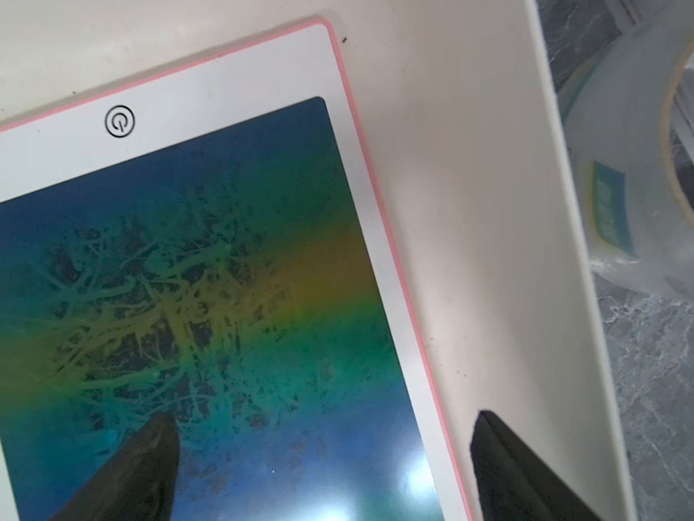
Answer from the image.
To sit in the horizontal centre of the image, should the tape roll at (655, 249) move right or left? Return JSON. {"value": "left"}
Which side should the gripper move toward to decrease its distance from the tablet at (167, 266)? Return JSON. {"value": "left"}
